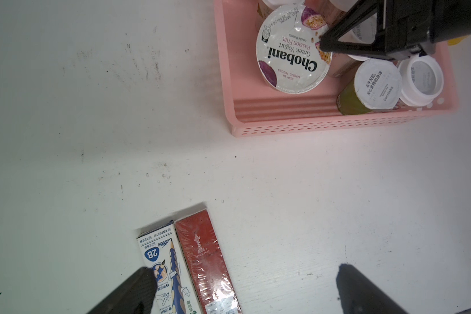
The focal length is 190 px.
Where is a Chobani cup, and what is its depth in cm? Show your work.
Position in the image: (294, 64)
Endpoints: (256, 54), (319, 45)
Apparent span = √((319 - 256)² + (54 - 45)²) = 64 px
True span ≈ 7.6 cm
Depth = focal length · true span / apparent span = 190 · 7.6 / 64 = 22.6 cm
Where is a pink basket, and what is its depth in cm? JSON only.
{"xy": [263, 111], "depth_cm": 31.3}
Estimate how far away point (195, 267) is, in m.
0.259
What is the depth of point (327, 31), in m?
0.223
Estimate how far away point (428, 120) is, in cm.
36.8
